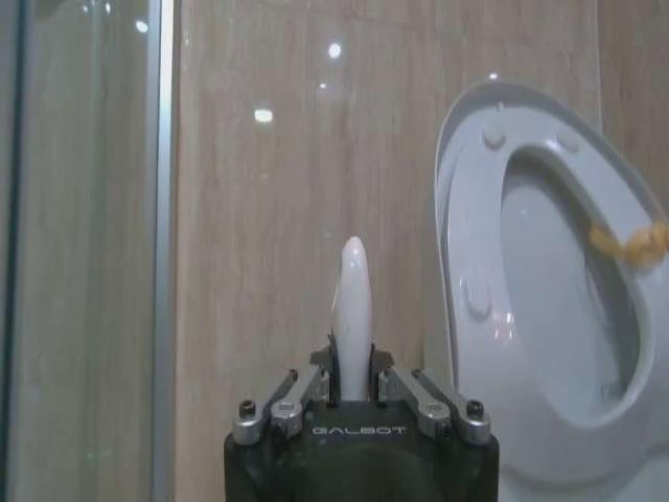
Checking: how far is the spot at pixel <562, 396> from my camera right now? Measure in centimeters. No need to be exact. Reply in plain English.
The spot at pixel <562, 396> sits 47 centimeters from the camera.

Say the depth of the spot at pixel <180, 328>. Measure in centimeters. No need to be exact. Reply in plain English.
The estimated depth of the spot at pixel <180, 328> from the camera is 69 centimeters.

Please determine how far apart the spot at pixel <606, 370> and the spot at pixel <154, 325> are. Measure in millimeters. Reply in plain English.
The spot at pixel <606, 370> and the spot at pixel <154, 325> sit about 747 millimeters from each other.

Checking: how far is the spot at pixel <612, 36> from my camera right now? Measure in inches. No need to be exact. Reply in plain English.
From the viewpoint of this photo, the spot at pixel <612, 36> is 36 inches away.

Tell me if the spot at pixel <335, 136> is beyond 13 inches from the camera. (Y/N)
Y.

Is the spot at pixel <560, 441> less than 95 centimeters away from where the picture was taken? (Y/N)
Y.

